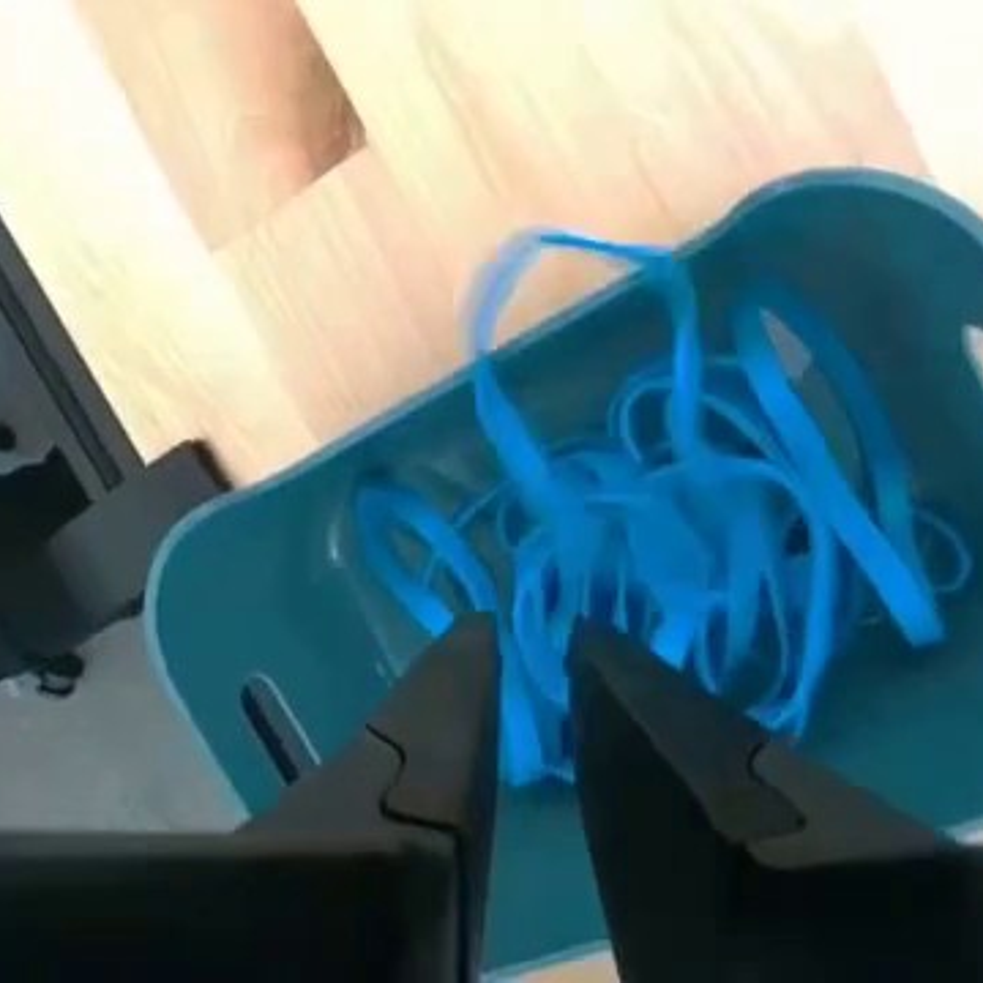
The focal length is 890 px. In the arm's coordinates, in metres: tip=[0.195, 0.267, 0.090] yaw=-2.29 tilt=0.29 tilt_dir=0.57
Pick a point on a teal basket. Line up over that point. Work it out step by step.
Teal basket: pixel (978, 724)
Going straight down, the gripper lands at: (608, 495)
Offset right in the image ≈ 0.067 m
Offset up in the image ≈ -0.032 m
Image right, in the arm's axes = (cos(yaw), sin(yaw)) = (cos(-2.29), sin(-2.29)) = (-0.659, -0.752)
Image up, in the arm's axes = (-sin(yaw), cos(yaw)) = (0.752, -0.659)
Move = offset right * image right + offset up * image up = 0.067 * (-0.659, -0.752) + (-0.032) * (0.752, -0.659) = (-0.068, -0.029) m
New position = tip + move = (0.195, 0.267) + (-0.068, -0.029) = (0.127, 0.238) m
Distance to move = sqrt((-0.068)^2 + (-0.029)^2) = 0.074 m
Lined up before moving (within 0.02 m)? 0.074 >= 0.02, so no
